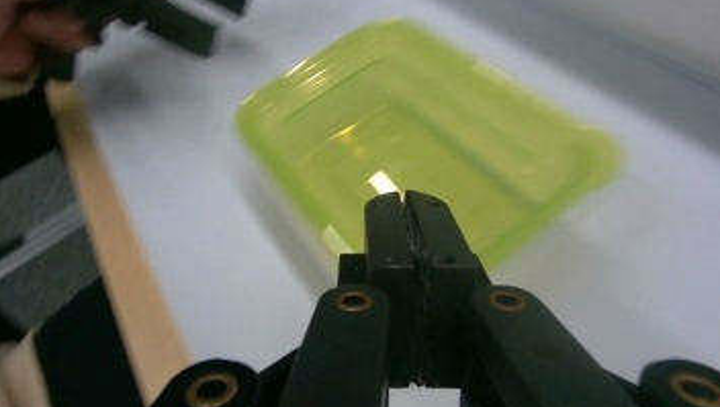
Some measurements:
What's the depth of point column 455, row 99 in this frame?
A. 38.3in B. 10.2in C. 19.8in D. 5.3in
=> B. 10.2in
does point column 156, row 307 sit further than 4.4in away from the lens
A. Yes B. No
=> A. Yes
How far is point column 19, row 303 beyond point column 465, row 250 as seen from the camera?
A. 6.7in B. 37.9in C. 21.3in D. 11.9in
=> B. 37.9in
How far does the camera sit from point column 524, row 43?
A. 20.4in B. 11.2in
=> B. 11.2in
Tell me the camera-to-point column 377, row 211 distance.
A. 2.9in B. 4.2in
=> B. 4.2in
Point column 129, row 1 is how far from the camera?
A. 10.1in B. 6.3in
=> A. 10.1in
